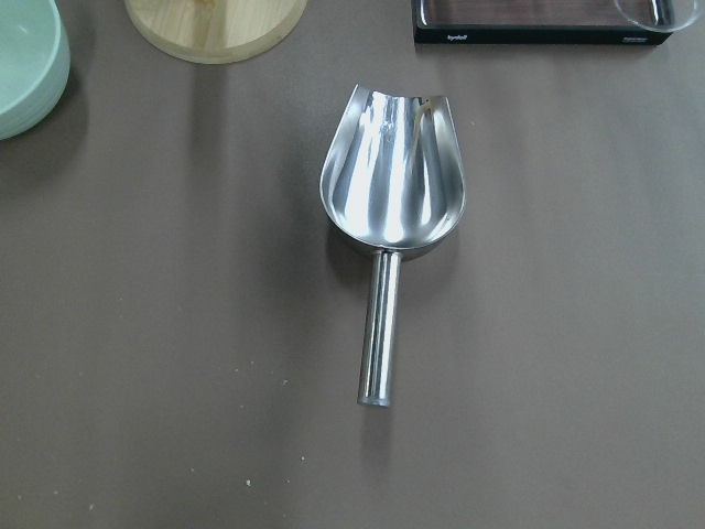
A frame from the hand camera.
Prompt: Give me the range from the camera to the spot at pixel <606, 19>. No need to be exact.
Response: ~40 cm

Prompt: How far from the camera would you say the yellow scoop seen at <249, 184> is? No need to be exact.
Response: not in view

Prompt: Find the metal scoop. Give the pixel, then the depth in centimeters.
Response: <394, 186>, 35 cm

